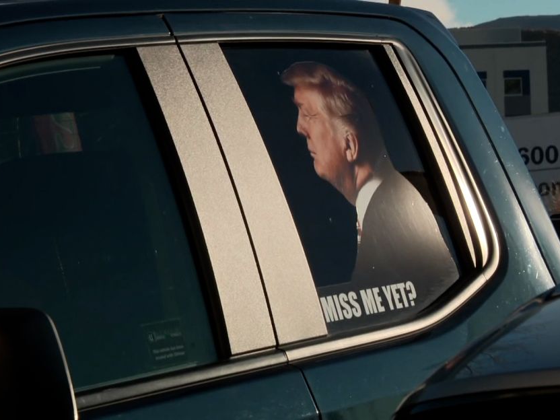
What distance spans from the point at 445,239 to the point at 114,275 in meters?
0.88

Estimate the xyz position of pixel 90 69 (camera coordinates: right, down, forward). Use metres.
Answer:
(-0.36, -0.27, 2.15)

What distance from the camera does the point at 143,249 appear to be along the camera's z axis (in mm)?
2099

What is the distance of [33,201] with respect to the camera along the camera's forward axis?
1.99m

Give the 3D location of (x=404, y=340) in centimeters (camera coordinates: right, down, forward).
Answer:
(25, 27, 235)

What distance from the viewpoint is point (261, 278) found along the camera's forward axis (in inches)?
84.9

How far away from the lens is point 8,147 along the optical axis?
203cm

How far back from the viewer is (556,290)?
6.24 feet

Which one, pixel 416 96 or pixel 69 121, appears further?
pixel 416 96

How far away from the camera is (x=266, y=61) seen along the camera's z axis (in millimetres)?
2455

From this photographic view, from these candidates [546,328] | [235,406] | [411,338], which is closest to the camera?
[546,328]

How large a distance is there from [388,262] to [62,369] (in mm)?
1280

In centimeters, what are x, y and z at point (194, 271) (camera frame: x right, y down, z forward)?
(-16, 11, 212)

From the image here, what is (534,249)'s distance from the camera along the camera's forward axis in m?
2.66

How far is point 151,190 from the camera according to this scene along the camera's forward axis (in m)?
2.15

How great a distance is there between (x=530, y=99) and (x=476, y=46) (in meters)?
6.93

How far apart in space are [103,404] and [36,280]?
243mm

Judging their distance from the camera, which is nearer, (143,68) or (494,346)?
(494,346)

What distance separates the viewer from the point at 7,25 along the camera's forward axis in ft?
6.63

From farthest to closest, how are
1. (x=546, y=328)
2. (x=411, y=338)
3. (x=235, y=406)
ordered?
(x=411, y=338), (x=235, y=406), (x=546, y=328)

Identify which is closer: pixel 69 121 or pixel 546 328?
pixel 546 328

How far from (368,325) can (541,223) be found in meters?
0.60

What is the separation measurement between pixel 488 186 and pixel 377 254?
36 cm
